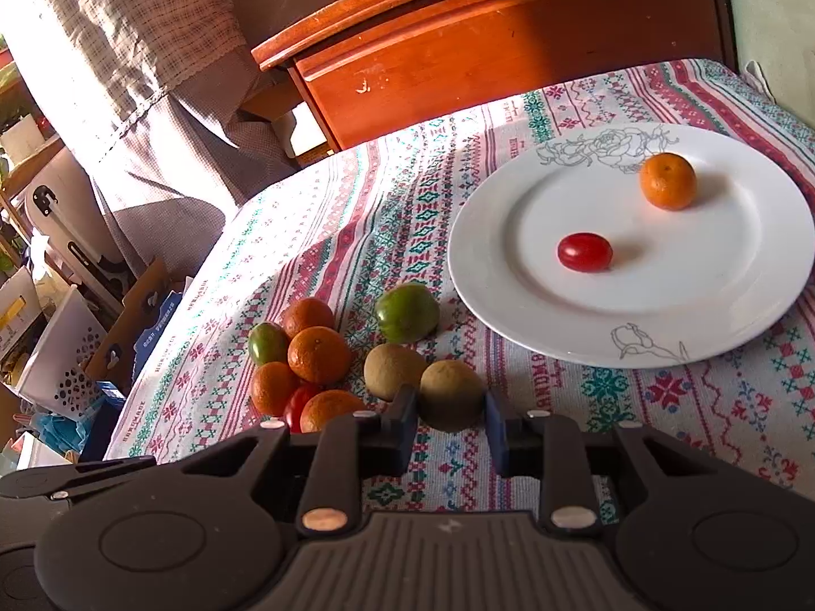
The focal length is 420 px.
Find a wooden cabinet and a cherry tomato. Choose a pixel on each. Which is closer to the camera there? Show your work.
Wooden cabinet: pixel (511, 39), depth ≈ 33.8 cm
Cherry tomato: pixel (585, 251), depth ≈ 19.0 cm
Comparison: 19.0 < 33.8
Closer: cherry tomato
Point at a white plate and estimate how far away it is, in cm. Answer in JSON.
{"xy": [738, 312], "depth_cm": 14.1}
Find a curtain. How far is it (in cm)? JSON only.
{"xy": [131, 56], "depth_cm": 40.1}
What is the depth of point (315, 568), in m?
0.04
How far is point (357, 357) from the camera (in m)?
0.22
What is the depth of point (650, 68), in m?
0.32
